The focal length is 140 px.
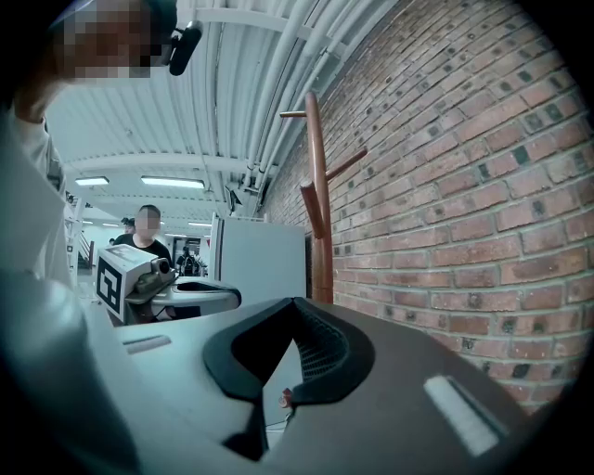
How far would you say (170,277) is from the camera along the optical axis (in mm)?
155

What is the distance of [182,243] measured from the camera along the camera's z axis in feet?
11.683

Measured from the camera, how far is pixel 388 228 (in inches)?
16.76

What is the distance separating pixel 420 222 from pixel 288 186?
4.339ft

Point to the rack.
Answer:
(317,186)

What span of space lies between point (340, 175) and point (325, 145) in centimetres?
31.4

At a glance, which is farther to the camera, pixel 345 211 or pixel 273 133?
pixel 273 133

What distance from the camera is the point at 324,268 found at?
7.93 inches

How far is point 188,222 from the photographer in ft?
11.349

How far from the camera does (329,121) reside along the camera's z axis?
0.772 meters

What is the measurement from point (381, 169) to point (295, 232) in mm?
567

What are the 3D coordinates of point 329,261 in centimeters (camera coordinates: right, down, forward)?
(4.7, 4.3, 20.5)

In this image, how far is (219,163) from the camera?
195.2cm

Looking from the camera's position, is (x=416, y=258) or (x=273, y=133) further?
(x=273, y=133)

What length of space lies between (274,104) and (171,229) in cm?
437.4

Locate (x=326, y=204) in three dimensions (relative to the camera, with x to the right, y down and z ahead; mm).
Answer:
(47, -47, 225)

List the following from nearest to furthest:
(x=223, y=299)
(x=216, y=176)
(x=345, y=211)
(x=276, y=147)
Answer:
(x=223, y=299), (x=345, y=211), (x=276, y=147), (x=216, y=176)

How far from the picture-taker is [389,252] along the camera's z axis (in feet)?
1.367
